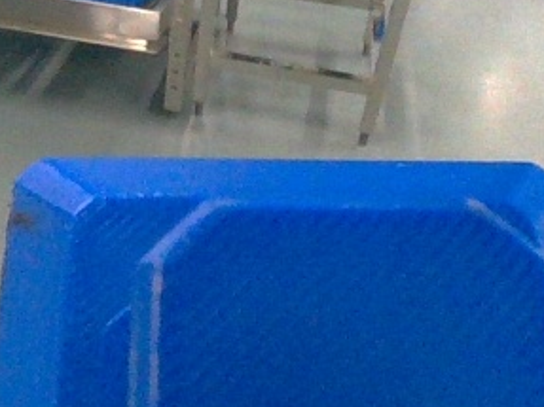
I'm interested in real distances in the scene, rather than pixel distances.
The point at (186, 220) and the point at (342, 300) sit about 0.014 m from each other.
The point at (349, 235) and the point at (482, 371) sit about 0.016 m from each other.
The point at (213, 14) and the point at (179, 42) sit about 0.115 m from each other.
